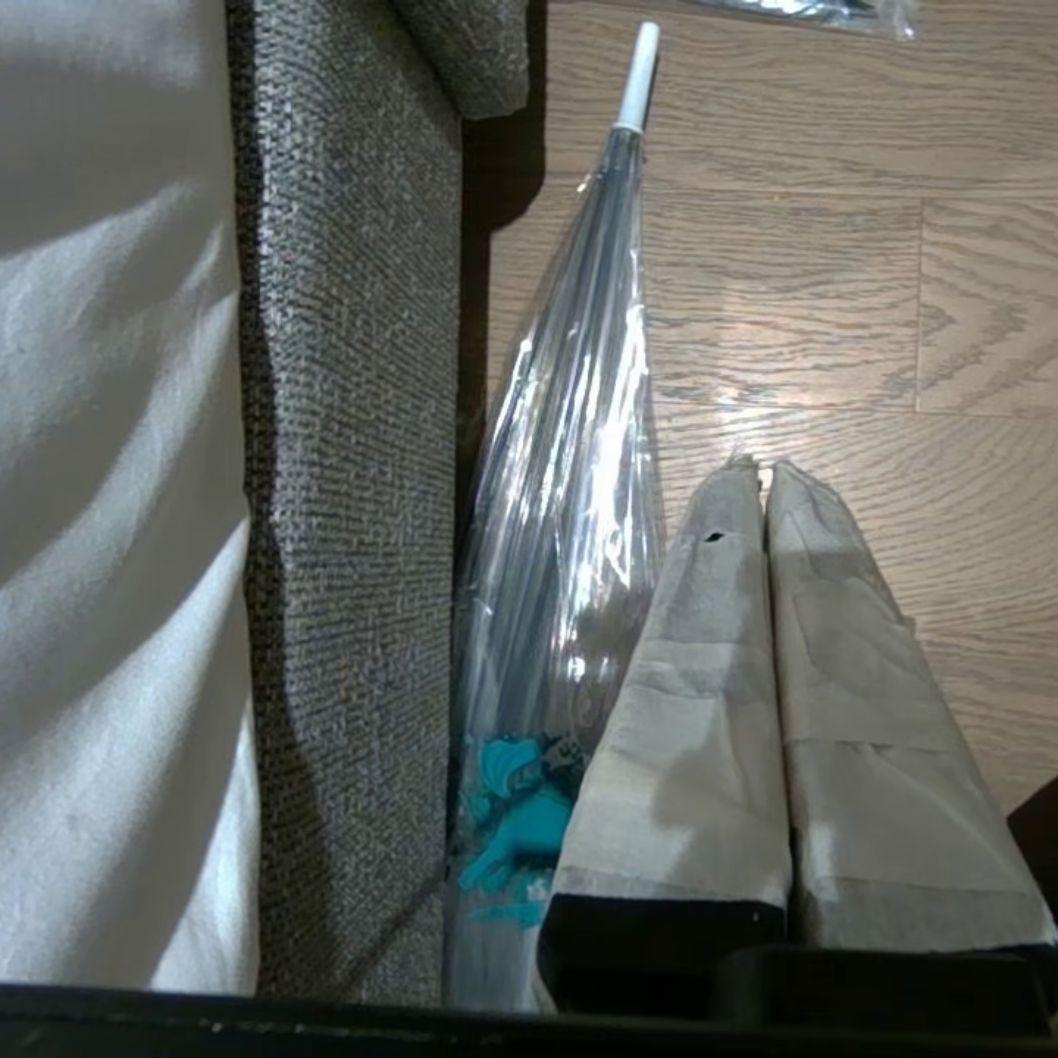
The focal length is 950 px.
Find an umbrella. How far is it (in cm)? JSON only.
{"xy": [567, 501], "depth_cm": 54.2}
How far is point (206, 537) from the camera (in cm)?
24.2
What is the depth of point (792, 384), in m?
0.590
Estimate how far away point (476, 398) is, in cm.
59.4
